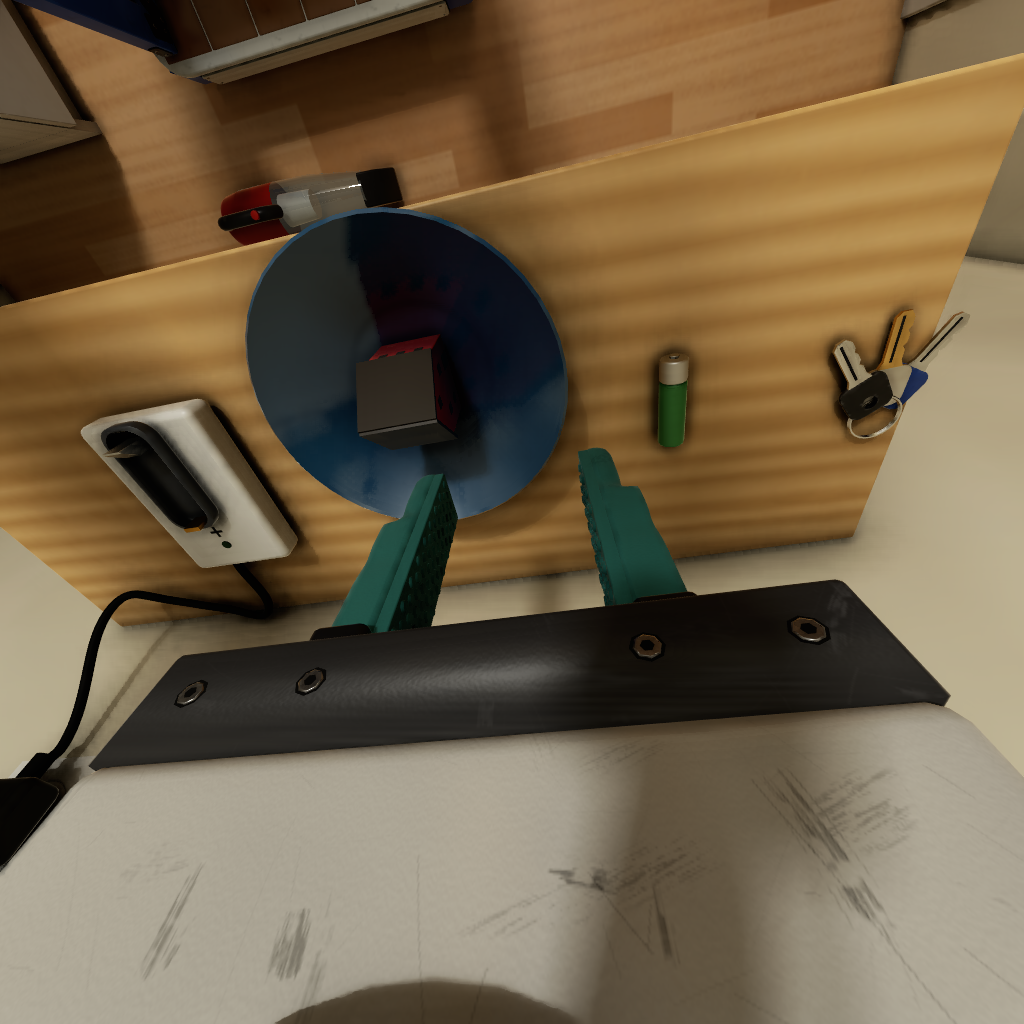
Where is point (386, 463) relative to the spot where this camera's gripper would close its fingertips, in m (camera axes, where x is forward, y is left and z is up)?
(0.090, 0.074, 0.019)

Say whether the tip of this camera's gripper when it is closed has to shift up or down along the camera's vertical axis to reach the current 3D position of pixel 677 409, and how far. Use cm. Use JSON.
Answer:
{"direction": "up", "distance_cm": 4.5}

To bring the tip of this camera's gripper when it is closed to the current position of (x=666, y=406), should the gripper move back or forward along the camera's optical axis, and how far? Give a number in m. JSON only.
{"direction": "forward", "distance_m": 0.071}

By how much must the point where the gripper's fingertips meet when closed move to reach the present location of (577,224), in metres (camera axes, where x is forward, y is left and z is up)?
(0.033, -0.028, 0.119)

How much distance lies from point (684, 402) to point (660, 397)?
0.013 meters

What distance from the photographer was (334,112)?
2.817 ft

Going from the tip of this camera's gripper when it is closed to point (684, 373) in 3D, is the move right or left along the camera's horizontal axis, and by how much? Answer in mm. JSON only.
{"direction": "right", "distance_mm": 87}

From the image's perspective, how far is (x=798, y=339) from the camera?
0.702ft

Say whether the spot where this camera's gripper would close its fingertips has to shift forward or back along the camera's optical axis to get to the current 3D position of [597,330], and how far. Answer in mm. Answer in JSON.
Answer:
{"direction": "forward", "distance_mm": 60}

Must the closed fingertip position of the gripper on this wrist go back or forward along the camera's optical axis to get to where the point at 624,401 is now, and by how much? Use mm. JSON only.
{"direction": "forward", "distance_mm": 83}

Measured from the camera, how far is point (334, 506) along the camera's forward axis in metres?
0.284

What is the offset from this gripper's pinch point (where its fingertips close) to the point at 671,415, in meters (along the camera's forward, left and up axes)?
(0.073, -0.085, 0.043)

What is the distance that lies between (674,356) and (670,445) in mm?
49

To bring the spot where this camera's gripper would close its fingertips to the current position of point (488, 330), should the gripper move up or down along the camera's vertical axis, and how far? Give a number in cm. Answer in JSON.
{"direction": "up", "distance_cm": 7.9}

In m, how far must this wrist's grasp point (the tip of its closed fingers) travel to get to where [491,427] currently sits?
0.092

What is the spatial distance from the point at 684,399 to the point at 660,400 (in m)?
0.012

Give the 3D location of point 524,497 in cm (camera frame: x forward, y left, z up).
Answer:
(27.7, -0.8, 1.0)

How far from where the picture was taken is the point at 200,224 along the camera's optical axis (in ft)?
3.213

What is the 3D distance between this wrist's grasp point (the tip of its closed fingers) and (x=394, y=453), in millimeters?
118

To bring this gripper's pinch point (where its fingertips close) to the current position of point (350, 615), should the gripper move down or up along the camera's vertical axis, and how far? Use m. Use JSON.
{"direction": "down", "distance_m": 0.033}
